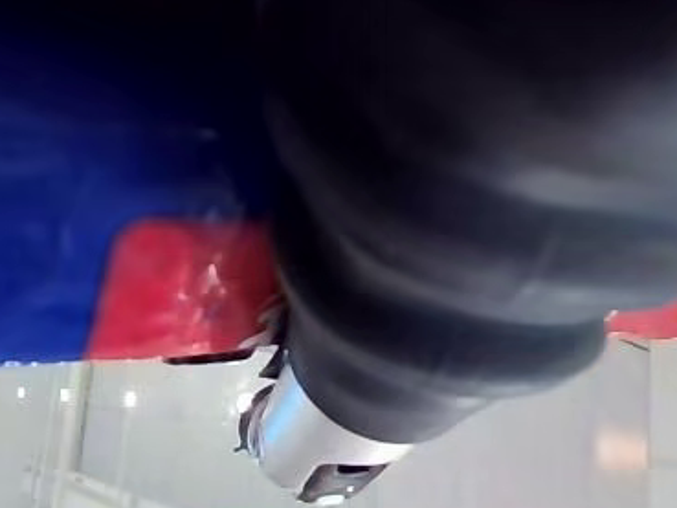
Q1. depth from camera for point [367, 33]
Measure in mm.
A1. 45 mm

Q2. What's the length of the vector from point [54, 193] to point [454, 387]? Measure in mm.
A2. 46 mm

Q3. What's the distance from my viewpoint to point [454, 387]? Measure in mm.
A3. 62 mm

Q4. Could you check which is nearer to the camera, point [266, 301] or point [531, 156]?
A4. point [531, 156]

